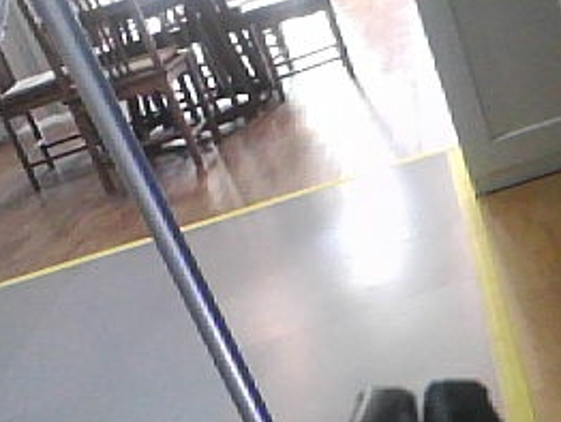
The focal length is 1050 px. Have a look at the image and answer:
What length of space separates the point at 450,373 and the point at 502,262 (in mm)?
463

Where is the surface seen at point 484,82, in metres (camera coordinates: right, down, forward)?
(0.548, -0.348, 2.818)

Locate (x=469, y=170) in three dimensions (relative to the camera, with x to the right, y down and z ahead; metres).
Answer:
(0.521, -0.113, 2.896)

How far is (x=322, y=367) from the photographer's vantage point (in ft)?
7.58

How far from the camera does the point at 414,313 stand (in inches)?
93.87

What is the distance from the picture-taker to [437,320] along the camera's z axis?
2.30 m

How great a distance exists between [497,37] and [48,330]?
1541mm

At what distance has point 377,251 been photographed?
2791 mm

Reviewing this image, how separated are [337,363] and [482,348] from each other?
0.34 m

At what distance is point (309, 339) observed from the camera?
8.085 ft

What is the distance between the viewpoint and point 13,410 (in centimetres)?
275.9

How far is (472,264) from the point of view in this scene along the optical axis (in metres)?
2.50

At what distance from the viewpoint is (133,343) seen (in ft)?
9.35

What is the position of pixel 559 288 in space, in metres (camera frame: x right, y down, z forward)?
(0.598, 0.167, 2.230)

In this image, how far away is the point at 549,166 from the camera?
2.87 metres
